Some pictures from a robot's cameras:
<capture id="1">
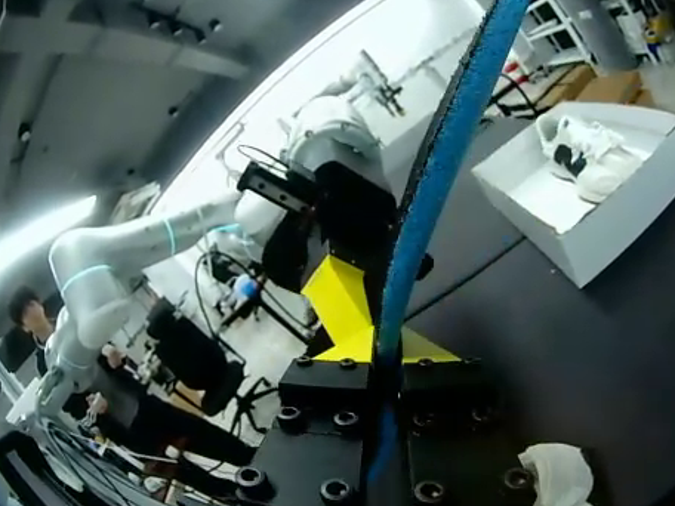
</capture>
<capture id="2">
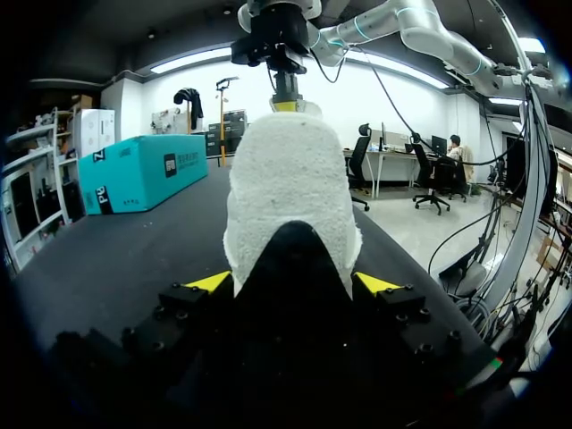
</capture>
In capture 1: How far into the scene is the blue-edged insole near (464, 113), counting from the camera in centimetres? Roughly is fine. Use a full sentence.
The image puts the blue-edged insole near (464, 113) at a depth of 5 centimetres.
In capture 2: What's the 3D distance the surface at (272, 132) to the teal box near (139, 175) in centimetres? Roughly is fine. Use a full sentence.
distance from the surface at (272, 132) to the teal box near (139, 175) is roughly 35 centimetres
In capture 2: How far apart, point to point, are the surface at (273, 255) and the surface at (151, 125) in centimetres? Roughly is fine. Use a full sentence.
From the surface at (273, 255) to the surface at (151, 125) it is 401 centimetres.
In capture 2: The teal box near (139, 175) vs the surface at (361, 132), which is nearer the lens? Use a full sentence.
Measured from the camera, the closer of the teal box near (139, 175) and the surface at (361, 132) is the teal box near (139, 175).
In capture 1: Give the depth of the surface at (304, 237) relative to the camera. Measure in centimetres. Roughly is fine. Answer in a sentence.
The camera's distance to the surface at (304, 237) comes out to 22 centimetres.
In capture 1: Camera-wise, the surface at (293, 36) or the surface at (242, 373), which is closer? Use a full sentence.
Of the surface at (293, 36) and the surface at (242, 373), the lower depth value goes to the surface at (242, 373).
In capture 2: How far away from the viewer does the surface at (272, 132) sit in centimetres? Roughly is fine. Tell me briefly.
The surface at (272, 132) is at a depth of 9 centimetres.
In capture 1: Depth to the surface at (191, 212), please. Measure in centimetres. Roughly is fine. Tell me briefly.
The depth at the surface at (191, 212) is 61 centimetres.
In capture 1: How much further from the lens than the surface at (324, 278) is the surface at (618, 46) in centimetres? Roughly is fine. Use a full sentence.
The depth of the surface at (618, 46) exceeds that of the surface at (324, 278) by 144 centimetres.
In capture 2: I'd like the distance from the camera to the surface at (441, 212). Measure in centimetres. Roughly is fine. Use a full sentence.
The camera is separated from the surface at (441, 212) by 215 centimetres.
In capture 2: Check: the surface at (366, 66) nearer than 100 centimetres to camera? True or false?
false
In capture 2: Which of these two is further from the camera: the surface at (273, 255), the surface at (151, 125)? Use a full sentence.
Given the surface at (273, 255) and the surface at (151, 125), the farther one from the lens is the surface at (151, 125).
